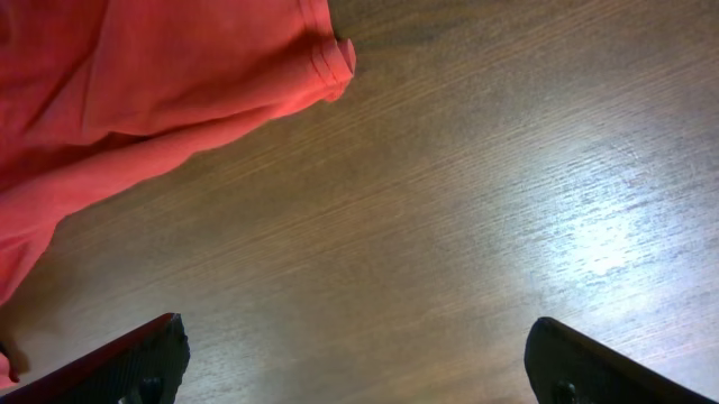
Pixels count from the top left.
the surface at [342, 61] depth from viewpoint (cm): 22.0
camera range to the surface at [134, 386] (cm): 7.4
distance from the surface at [342, 61] to the surface at [504, 158] (cm): 11.9
